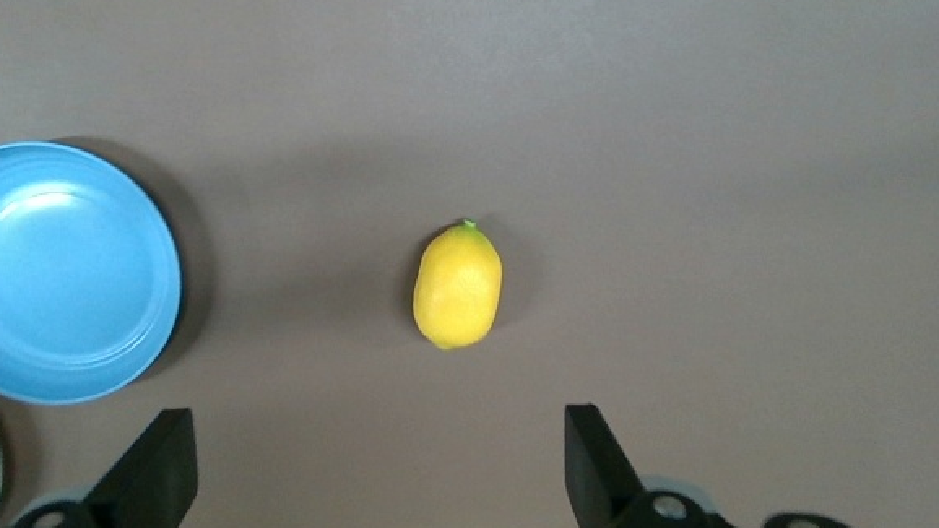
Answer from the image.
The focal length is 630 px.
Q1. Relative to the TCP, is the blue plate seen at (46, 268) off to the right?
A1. no

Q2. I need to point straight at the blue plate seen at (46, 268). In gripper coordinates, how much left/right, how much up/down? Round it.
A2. You'd move 27cm to the left and 4cm down.

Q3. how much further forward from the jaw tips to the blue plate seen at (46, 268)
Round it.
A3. Roughly 31cm ahead of the tips.

